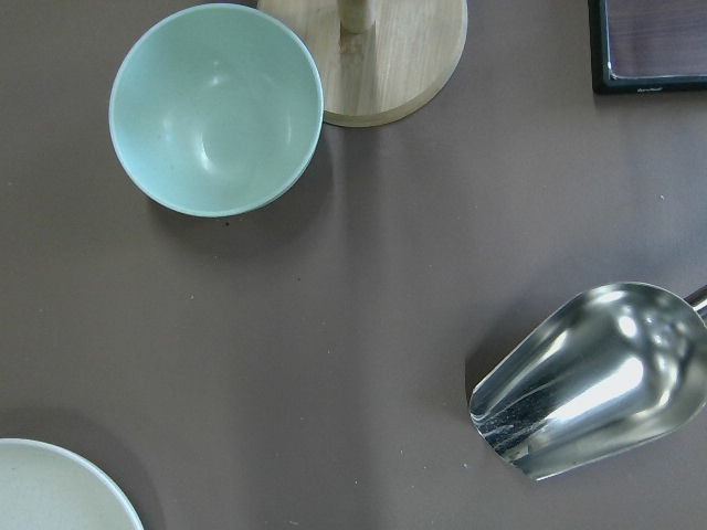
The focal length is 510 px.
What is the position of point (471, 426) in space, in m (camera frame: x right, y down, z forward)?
(0.079, 0.111, 0.345)

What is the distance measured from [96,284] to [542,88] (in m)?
0.35

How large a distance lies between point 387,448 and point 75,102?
1.115 ft

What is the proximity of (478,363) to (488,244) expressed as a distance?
82mm

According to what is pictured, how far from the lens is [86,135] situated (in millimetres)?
379

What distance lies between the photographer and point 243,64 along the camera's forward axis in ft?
1.14

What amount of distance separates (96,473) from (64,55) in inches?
11.93

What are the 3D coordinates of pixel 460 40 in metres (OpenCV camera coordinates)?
(0.073, -0.155, 0.354)

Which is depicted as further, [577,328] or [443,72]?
[443,72]

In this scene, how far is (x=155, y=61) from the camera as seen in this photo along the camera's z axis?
329 mm

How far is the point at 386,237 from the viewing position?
1.174 feet

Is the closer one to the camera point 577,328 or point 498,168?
point 577,328

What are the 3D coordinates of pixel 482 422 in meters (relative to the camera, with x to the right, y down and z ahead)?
(0.084, 0.105, 0.336)

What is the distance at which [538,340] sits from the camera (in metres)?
0.32

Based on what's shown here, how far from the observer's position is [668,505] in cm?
33.3

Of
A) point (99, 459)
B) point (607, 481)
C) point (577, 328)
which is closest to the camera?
point (577, 328)

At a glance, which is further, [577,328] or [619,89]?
[619,89]

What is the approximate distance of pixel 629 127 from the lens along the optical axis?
350mm

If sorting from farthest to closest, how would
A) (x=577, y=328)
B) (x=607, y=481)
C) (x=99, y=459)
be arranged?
(x=99, y=459) → (x=607, y=481) → (x=577, y=328)

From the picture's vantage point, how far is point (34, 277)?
0.38 m

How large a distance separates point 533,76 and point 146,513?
1.343ft

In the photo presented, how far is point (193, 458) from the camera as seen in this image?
1.174 ft

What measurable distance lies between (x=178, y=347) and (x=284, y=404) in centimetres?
8.6
